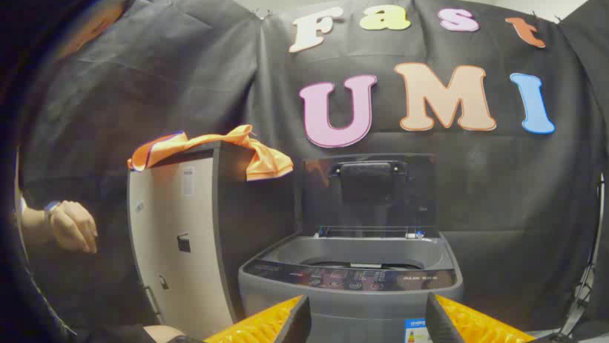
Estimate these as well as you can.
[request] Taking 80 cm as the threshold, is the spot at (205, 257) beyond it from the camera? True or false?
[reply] false
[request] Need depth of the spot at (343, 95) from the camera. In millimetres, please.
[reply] Its depth is about 835 mm.
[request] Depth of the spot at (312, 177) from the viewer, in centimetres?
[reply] It's about 87.6 cm away.
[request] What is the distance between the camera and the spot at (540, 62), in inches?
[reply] Maybe 20.8 in.
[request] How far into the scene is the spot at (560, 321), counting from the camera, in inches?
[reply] Its depth is about 14.4 in.
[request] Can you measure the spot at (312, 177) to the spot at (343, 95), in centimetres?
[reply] That's roughly 35.5 cm.
